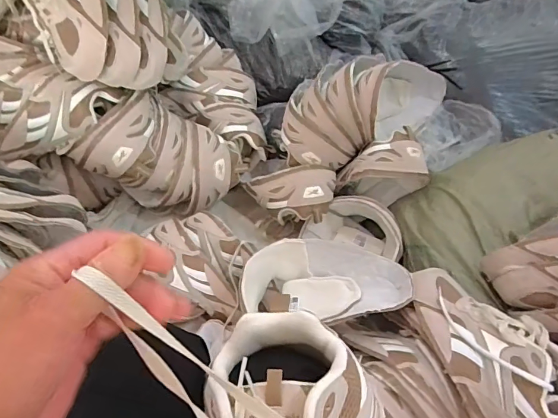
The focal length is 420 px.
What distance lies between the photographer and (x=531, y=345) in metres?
0.481

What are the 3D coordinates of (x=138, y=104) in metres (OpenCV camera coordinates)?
(-0.235, -0.175, 0.708)

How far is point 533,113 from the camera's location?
92.0 centimetres

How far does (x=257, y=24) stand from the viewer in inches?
34.72

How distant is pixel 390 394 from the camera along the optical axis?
519 mm

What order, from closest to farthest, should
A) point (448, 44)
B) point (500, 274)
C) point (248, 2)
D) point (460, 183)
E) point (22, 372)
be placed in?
point (22, 372) → point (500, 274) → point (460, 183) → point (248, 2) → point (448, 44)

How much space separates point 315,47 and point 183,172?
0.489 m

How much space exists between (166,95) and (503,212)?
0.654 meters

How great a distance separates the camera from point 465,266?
2.173ft

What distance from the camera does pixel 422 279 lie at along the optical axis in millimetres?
588

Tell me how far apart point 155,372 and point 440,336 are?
0.390 m

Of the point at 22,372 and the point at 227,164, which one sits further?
the point at 227,164

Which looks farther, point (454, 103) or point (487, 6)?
point (487, 6)

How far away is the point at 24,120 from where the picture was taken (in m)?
0.653

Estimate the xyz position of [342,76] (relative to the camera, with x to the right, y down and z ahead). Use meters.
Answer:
(0.112, -0.235, 0.749)

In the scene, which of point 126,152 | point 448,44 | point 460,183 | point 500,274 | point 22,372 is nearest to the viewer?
point 22,372

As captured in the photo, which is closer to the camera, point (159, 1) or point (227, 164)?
point (159, 1)

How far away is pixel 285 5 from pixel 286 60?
0.114m

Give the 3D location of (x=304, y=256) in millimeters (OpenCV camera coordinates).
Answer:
(41, 75, 673)

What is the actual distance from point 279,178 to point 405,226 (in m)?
0.246

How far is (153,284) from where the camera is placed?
21.9cm

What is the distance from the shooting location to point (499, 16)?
1.039 metres

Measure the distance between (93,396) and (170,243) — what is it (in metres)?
0.388
